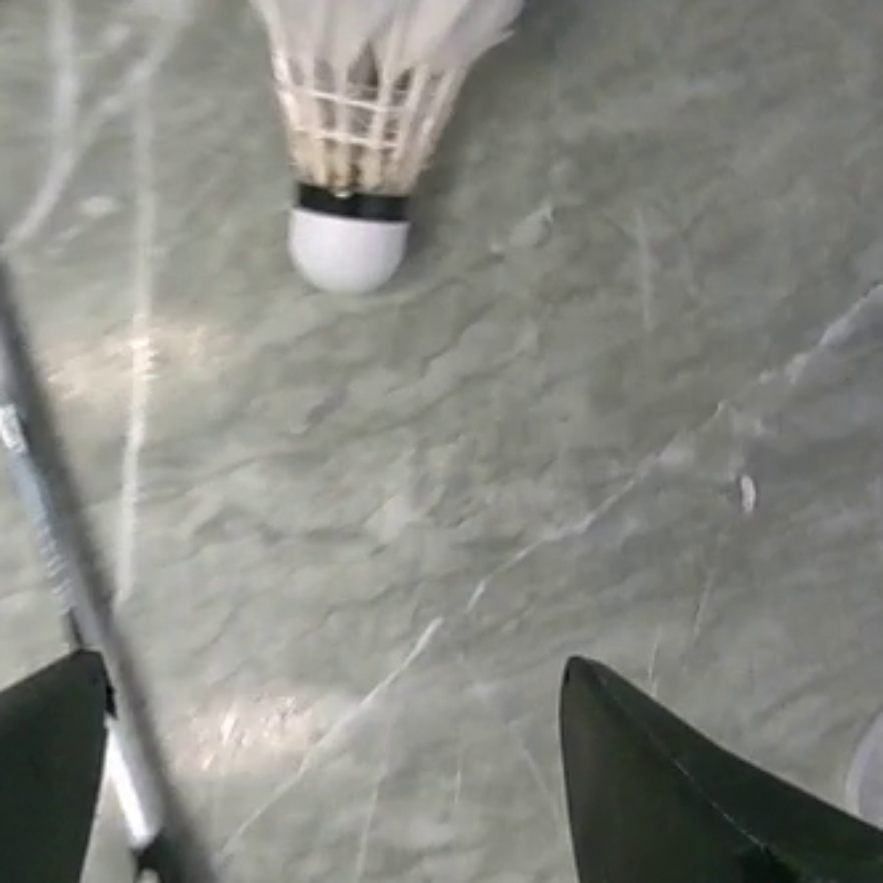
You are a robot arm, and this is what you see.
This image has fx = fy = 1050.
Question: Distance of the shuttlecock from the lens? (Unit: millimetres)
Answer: 199

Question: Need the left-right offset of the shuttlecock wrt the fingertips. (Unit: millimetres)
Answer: 7 right

